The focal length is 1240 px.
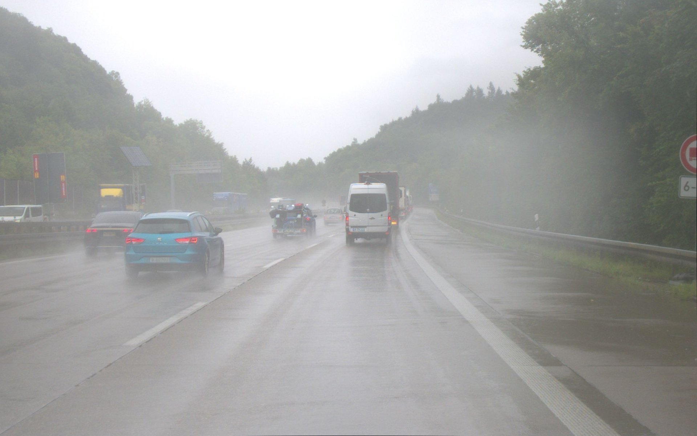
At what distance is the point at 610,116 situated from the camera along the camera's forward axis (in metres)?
23.1

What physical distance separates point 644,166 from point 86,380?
14692 millimetres

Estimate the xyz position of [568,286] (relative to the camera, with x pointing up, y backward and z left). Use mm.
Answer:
(-1350, -23265, -4158)

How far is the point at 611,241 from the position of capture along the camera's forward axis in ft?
76.0

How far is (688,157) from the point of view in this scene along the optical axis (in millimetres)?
22824

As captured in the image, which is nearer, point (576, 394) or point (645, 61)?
point (576, 394)

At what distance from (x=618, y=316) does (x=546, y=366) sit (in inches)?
461

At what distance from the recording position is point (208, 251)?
25.2m

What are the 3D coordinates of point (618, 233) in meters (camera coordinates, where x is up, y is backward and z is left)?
(-0.36, -23.19, -5.08)

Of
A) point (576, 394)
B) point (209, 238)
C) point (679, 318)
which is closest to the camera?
point (576, 394)

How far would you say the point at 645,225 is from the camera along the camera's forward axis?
75.5 ft

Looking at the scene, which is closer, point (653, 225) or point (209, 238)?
point (653, 225)

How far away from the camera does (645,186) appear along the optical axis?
23.1 metres

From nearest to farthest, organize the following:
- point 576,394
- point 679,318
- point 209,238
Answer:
point 576,394 → point 679,318 → point 209,238

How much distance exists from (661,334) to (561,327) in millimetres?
1821

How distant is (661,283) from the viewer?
75.4ft

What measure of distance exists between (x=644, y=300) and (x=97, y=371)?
13.9m

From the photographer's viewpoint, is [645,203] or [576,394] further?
[645,203]

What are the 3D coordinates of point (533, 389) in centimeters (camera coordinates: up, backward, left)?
(-147, -1048, -158)

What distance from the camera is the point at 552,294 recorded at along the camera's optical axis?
23.3 m

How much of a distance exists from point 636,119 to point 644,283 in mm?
3036

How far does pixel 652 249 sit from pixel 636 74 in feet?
10.6

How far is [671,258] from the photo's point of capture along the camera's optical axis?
22899mm
